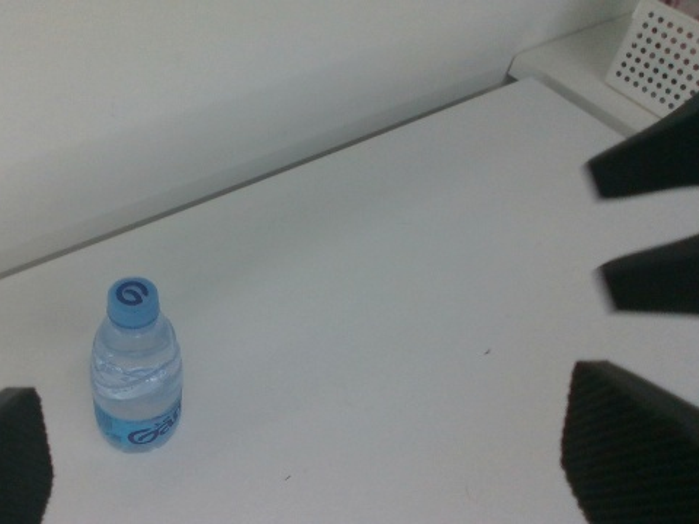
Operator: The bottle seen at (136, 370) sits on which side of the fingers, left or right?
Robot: left
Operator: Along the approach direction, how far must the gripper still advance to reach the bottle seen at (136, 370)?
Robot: 0.293 metres along the approach axis.
